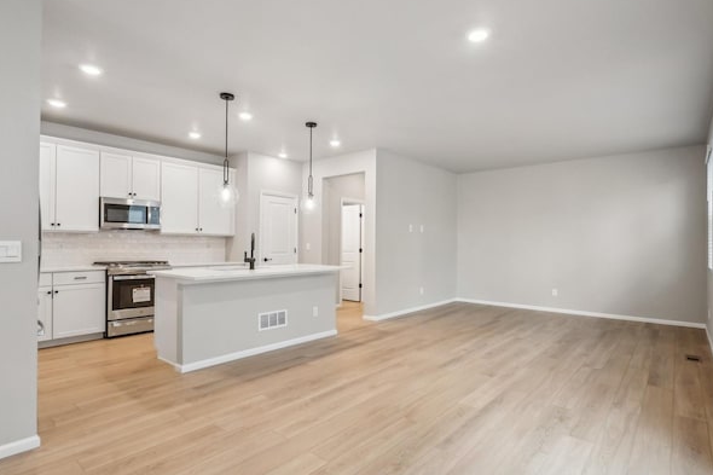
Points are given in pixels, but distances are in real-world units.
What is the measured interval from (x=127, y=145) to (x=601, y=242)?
7.43 m

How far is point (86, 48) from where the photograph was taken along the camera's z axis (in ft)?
9.91

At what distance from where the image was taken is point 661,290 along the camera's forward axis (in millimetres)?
5830

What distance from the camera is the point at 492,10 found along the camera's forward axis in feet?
8.02

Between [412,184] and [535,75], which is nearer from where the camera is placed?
[535,75]

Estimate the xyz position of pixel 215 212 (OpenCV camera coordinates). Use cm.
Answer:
(-227, -41, 627)

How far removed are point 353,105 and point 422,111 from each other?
2.59ft

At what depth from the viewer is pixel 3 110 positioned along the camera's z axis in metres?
2.16

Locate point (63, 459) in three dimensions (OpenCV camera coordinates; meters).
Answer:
(-1.63, 1.24, 2.15)

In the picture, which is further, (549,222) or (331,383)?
(549,222)

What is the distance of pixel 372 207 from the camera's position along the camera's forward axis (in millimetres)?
5981

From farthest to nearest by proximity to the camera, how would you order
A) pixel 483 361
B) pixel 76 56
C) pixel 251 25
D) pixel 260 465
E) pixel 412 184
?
pixel 412 184, pixel 483 361, pixel 76 56, pixel 251 25, pixel 260 465

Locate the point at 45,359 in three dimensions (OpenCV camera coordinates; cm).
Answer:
(-323, 127, 403)

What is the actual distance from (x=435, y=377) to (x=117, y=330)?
13.3 feet

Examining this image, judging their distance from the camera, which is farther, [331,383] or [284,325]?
[284,325]

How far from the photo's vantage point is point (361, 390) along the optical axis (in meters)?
3.16

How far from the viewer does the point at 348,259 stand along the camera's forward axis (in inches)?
328

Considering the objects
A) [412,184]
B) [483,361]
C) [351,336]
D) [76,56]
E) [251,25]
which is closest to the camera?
[251,25]

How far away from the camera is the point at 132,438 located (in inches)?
94.4

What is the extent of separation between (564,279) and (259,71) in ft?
19.6

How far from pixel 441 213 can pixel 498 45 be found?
480cm

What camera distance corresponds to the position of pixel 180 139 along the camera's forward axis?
18.5 ft

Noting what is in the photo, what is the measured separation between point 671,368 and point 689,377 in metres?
0.28
